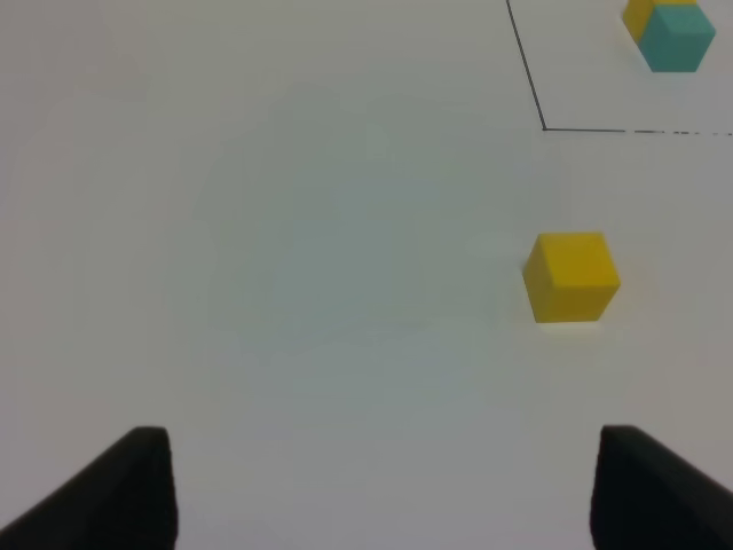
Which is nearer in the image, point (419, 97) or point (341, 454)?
point (341, 454)

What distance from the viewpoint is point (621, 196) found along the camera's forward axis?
43.3 cm

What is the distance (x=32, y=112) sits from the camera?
444 millimetres

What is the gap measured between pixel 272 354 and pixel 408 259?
9.6cm

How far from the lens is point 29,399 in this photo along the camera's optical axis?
321 millimetres

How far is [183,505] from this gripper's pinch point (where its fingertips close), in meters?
0.21

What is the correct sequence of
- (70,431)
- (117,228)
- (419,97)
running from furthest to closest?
1. (419,97)
2. (117,228)
3. (70,431)

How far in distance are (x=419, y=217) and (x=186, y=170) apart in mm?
144

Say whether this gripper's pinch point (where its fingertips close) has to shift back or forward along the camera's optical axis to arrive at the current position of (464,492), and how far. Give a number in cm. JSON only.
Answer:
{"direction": "forward", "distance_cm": 18.4}

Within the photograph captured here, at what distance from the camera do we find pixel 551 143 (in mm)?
460

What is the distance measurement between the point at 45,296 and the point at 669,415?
1.035 ft

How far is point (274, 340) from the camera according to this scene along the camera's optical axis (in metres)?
0.35

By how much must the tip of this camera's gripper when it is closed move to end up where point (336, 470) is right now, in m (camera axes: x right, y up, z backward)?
(-0.020, -0.055, -0.186)

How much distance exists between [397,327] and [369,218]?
0.257 ft

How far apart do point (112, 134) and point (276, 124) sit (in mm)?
101

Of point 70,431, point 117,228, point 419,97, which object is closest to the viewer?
point 70,431

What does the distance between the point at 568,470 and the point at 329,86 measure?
30.0cm

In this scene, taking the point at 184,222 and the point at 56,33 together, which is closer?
the point at 184,222

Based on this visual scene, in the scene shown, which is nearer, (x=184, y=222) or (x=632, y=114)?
(x=184, y=222)

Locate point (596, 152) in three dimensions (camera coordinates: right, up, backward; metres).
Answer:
(0.146, 0.083, -0.457)

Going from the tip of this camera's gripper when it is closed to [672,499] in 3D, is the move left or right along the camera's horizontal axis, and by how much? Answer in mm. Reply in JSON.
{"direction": "right", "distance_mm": 39}

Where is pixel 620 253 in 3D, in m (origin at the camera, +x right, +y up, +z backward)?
(0.143, 0.015, -0.403)

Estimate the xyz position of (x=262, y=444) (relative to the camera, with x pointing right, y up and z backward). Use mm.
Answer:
(-50, -75, -317)

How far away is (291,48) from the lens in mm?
506

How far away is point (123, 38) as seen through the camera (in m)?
0.50

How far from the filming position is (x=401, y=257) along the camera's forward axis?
38.9cm

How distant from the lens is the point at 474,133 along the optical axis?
18.20 inches
